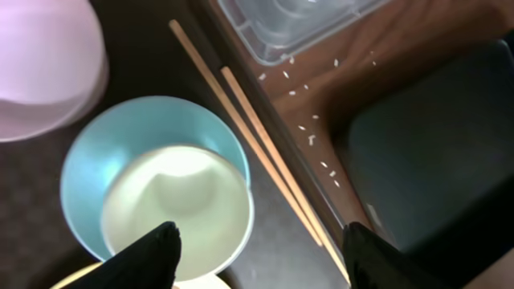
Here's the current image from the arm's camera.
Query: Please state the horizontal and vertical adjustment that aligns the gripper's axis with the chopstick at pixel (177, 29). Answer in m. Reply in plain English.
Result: The alignment correction needed for the chopstick at pixel (177, 29) in the end effector's frame is 0.068 meters left and 0.063 meters up.
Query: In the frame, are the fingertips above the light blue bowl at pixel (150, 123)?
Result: No.
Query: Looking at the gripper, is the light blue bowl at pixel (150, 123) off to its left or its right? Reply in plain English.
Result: The light blue bowl at pixel (150, 123) is positioned to the gripper's left.
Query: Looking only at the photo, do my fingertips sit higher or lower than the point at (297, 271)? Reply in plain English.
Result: The fingertips are higher in the photo.
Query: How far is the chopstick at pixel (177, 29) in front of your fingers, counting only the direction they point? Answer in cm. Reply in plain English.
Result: The gripper's remaining advance to be level with the chopstick at pixel (177, 29) is 17.0 centimeters.
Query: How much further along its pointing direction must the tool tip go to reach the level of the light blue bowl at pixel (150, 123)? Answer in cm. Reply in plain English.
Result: In the gripper's forward direction, the gap from the tips to the light blue bowl at pixel (150, 123) measures 10.1 centimeters.
